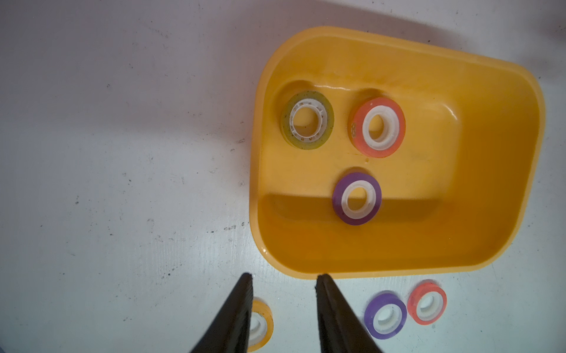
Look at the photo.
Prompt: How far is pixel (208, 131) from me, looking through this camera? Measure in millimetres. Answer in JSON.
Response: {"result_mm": 182}

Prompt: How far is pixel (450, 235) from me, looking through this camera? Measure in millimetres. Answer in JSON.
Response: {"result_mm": 204}

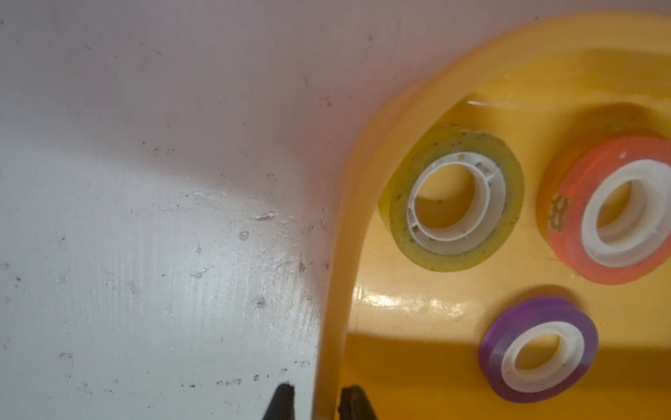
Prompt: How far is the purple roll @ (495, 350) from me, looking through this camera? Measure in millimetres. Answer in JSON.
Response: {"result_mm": 166}

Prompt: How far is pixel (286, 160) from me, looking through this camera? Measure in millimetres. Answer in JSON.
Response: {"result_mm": 132}

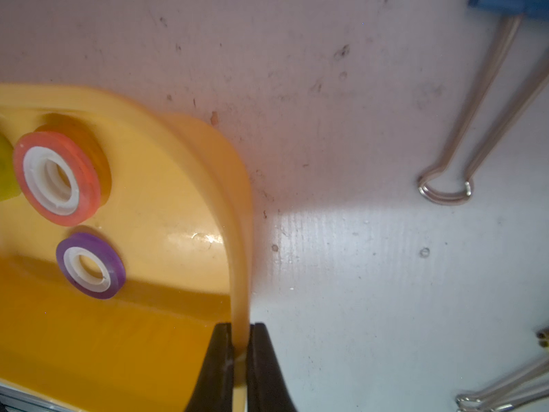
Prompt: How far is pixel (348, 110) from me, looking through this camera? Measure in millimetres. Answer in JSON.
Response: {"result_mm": 111}

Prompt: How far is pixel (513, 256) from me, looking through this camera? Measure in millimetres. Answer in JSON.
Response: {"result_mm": 127}

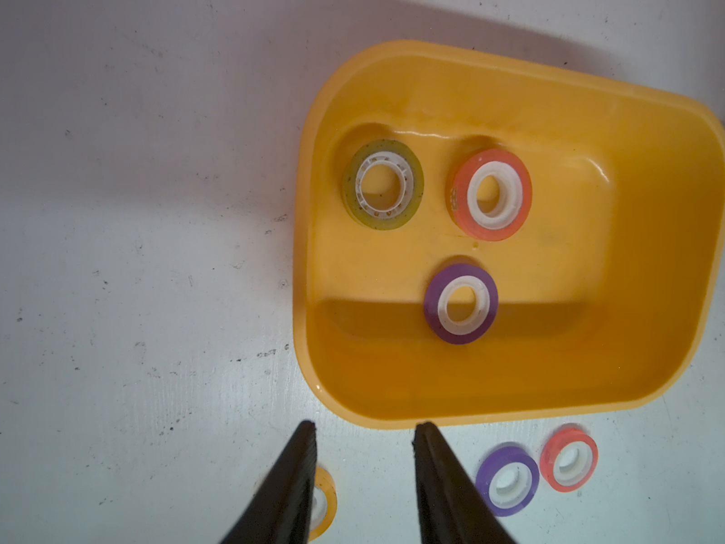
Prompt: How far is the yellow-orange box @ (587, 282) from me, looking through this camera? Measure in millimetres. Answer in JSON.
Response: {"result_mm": 239}

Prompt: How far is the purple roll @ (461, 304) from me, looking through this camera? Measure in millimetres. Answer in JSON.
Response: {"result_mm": 217}

